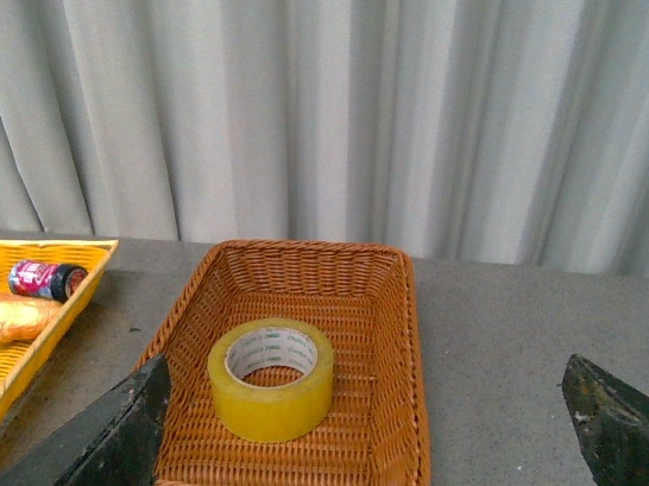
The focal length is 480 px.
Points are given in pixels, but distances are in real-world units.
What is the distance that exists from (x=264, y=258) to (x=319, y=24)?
0.294m

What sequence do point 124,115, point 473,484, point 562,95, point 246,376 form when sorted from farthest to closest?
point 124,115 > point 562,95 > point 246,376 > point 473,484

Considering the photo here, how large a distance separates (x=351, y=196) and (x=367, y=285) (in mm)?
149

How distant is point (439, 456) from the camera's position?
0.398 m

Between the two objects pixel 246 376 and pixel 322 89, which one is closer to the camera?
pixel 246 376

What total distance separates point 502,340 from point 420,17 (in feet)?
1.304

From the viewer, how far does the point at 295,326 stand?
454mm

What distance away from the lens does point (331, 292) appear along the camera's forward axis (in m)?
0.596

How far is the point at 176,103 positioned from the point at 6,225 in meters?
0.369

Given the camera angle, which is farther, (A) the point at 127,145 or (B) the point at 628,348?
(A) the point at 127,145

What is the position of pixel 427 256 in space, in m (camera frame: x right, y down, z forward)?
(0.155, 0.020, 0.718)

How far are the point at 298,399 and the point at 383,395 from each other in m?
0.089

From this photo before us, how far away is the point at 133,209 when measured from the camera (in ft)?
2.356

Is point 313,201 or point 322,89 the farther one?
point 313,201

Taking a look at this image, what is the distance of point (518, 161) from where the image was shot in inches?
24.97

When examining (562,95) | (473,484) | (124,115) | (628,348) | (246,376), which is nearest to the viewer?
(473,484)

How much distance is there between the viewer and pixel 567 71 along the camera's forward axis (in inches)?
22.22

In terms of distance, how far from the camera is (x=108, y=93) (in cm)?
61.3

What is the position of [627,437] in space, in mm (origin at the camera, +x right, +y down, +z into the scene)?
(52, 33, 80)

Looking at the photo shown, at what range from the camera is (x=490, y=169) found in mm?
667

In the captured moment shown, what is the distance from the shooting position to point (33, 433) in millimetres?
417

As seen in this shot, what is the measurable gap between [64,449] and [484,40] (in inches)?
25.38

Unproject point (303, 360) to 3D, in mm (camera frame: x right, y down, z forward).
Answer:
(-20, 114, 454)
